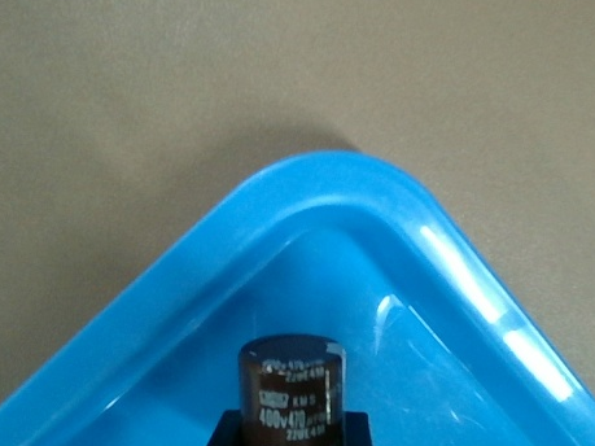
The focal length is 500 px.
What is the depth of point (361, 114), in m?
0.15
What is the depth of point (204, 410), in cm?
16.6
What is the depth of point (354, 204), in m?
0.13
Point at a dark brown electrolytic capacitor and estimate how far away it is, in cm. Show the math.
Position in the image: (291, 372)
Edges: (243, 430), (342, 430)
Size in pixels = 342 − 243 = 99 px
Actual size ≈ 2.7 cm
Depth = focal length × actual size ÷ size in pixels = 500 × 2.7 ÷ 99 = 13.6 cm
